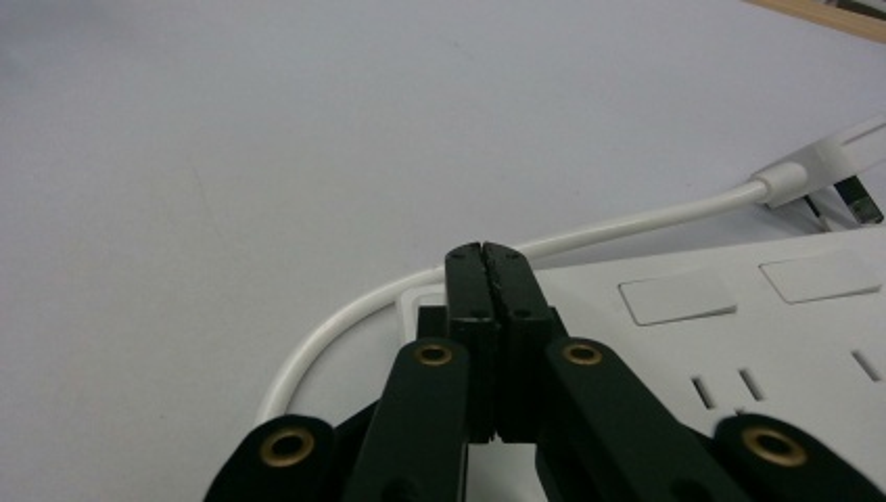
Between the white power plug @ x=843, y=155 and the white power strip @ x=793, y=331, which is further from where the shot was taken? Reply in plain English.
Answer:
In this photo, of the white power strip @ x=793, y=331 and the white power plug @ x=843, y=155, the more distant one is the white power plug.
